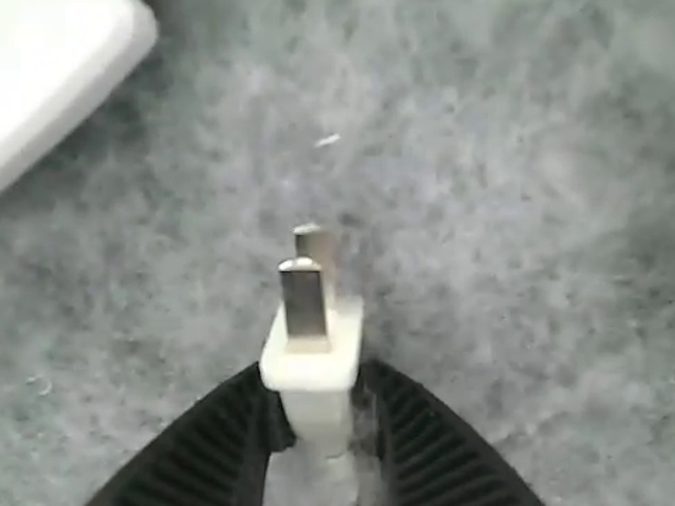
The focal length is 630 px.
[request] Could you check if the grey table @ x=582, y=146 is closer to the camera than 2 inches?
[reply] no
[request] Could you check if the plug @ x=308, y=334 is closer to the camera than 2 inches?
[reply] no
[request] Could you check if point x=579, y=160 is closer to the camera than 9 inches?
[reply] yes
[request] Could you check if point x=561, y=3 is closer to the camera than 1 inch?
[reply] no
